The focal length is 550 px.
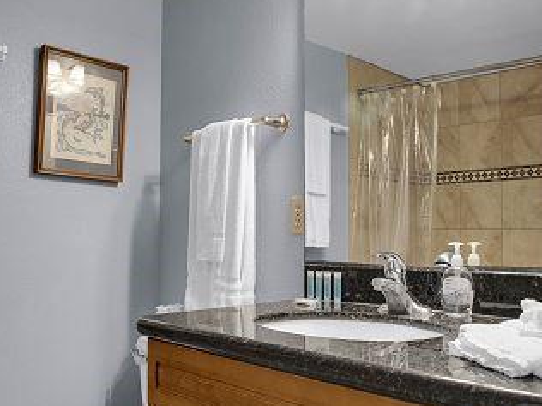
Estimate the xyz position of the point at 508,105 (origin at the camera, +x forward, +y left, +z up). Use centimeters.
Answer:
(137, -60, 24)

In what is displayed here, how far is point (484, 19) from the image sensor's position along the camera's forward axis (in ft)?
4.74

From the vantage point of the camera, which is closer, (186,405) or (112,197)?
(186,405)

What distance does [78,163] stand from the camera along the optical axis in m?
2.30

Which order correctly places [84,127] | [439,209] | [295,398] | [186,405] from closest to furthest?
1. [295,398]
2. [186,405]
3. [439,209]
4. [84,127]

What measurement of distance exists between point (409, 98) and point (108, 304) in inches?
59.9

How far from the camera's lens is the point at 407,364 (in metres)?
0.84

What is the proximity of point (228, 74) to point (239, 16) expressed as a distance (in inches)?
8.7

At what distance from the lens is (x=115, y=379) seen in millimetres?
2374

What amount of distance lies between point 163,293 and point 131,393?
1.48 ft

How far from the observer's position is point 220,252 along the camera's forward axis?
1972mm

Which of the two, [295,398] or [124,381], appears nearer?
[295,398]

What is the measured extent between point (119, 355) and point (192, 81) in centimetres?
122

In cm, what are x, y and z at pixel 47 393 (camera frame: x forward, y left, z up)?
(217, 87, -75)

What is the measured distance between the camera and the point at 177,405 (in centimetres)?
128

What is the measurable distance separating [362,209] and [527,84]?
585mm

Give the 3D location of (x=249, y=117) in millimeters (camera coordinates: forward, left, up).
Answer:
(2117, 75, 316)

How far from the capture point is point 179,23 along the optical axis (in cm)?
253

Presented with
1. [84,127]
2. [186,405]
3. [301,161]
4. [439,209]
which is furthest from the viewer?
[84,127]

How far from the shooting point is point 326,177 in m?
1.84

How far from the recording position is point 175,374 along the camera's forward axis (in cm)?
129

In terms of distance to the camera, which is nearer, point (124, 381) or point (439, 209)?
point (439, 209)

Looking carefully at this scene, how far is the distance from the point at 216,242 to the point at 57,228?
0.70m
